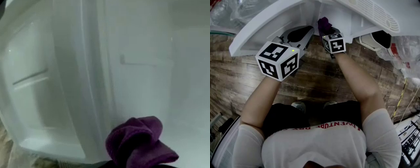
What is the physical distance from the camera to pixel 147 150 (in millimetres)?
61

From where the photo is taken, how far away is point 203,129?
119mm

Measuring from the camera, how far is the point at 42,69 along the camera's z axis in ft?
0.550

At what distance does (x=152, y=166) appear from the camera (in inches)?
1.94

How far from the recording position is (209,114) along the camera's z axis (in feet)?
0.374
